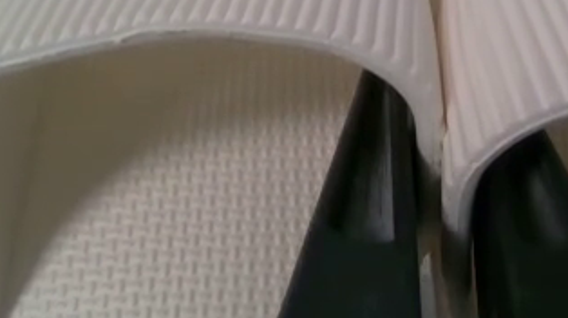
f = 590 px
- Identify whichever of point x=158, y=145 and point x=250, y=295 lies farther from the camera.
- point x=158, y=145
- What's the z-distance of point x=6, y=237 from the camera? Give it in inches.
- 6 inches
- For this image, determine the depth of point x=295, y=78. Give it in inches.
- 6 inches
- What's the as-the-crow-flies distance from point x=250, y=295 to point x=6, y=237? Give it in inches.
- 2 inches
- From this vantage point, how far off is point x=38, y=134? Give it in inches.
- 6 inches
- What's the distance from my viewpoint to point x=304, y=176? Give it in inches.
- 6 inches
